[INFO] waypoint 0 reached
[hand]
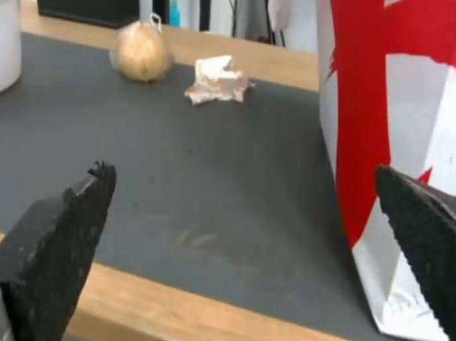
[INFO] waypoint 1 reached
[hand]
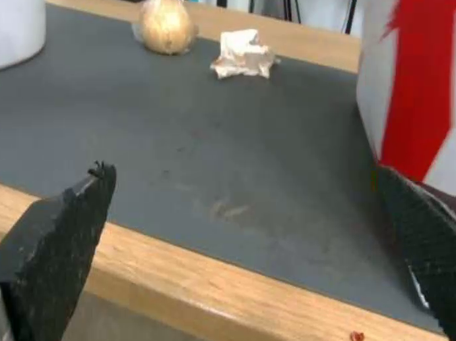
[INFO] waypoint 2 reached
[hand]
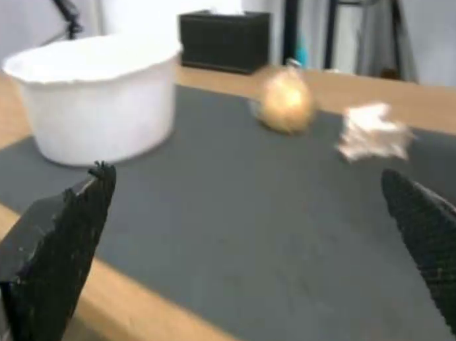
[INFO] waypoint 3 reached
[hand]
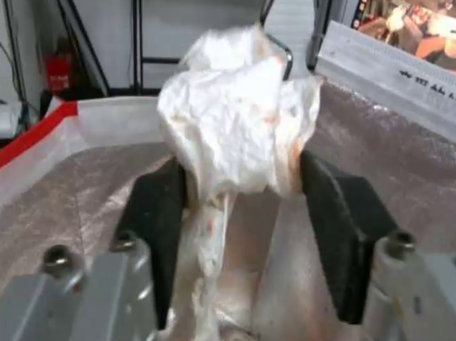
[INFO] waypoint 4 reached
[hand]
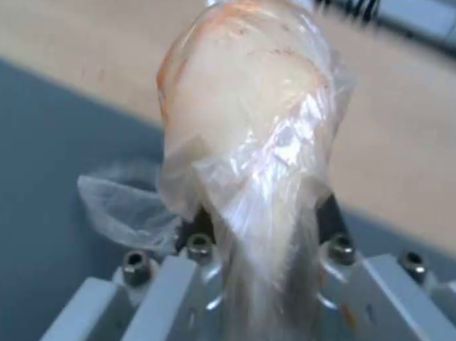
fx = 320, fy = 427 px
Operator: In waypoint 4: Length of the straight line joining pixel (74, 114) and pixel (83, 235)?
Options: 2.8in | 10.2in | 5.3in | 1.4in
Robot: 2.8in
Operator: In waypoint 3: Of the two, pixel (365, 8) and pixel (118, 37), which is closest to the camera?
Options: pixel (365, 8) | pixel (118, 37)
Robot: pixel (365, 8)
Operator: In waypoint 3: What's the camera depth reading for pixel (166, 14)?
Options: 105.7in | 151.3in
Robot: 105.7in
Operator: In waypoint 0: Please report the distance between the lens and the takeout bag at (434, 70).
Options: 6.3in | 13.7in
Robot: 6.3in
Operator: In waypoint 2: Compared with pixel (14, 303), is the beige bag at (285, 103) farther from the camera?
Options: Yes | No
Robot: Yes
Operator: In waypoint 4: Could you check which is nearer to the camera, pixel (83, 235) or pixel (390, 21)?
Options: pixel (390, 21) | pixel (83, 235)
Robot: pixel (83, 235)
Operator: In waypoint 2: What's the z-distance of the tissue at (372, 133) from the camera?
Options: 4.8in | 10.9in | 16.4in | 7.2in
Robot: 16.4in
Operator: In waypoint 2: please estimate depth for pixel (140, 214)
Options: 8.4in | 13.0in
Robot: 13.0in
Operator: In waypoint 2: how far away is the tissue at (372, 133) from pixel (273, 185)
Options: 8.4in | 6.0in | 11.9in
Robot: 6.0in
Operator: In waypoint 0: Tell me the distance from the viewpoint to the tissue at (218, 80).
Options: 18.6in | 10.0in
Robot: 18.6in
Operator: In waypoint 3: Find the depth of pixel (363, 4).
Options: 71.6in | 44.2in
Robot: 44.2in
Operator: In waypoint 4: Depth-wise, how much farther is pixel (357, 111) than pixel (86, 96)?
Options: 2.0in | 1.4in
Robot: 2.0in
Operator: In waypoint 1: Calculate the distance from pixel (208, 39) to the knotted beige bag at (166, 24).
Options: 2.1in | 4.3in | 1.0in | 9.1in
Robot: 4.3in
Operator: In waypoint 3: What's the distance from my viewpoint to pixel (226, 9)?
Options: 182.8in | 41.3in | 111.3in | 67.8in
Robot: 111.3in
